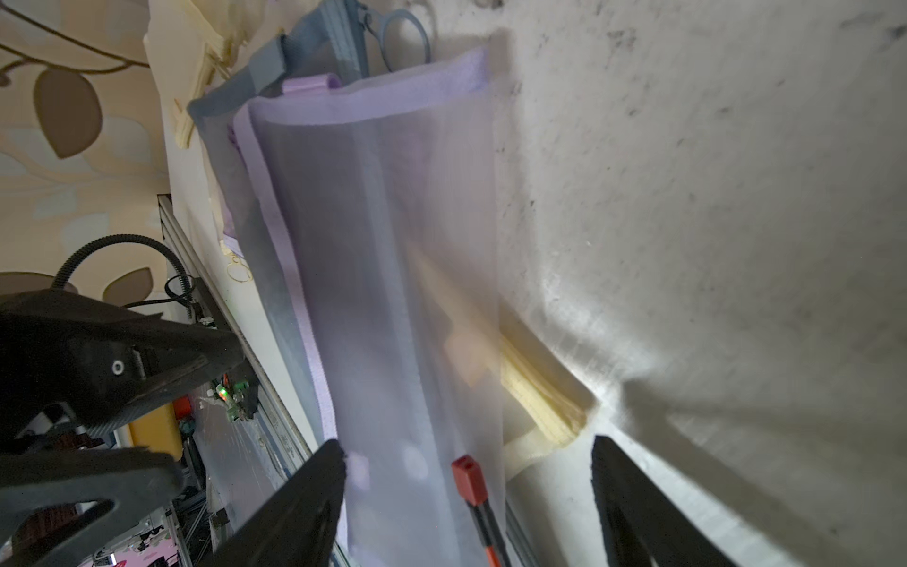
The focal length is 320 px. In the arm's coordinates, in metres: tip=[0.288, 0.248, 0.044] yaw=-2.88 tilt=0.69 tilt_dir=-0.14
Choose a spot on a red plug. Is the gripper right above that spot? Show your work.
Red plug: at (466, 470)
Where the gripper would land: (515, 405)
Offset right in the picture ≈ -0.011 m
Offset up in the picture ≈ -0.023 m
Picture right, in the arm's axes = (cos(yaw), sin(yaw)) = (cos(-2.88), sin(-2.88)) = (-0.966, -0.259)
Picture up, in the arm's axes = (-sin(yaw), cos(yaw)) = (0.259, -0.966)
Move = offset right × picture right + offset up × picture up = -0.011 × (-0.966, -0.259) + (-0.023) × (0.259, -0.966) = (0.005, 0.025) m
Target = tip + move = (0.288, 0.248) + (0.005, 0.025) = (0.293, 0.273) m
Length of the move = √(0.005² + 0.025²) = 0.025 m
Lined up (within 0.02 m)? 0.025 ≥ 0.02, so no
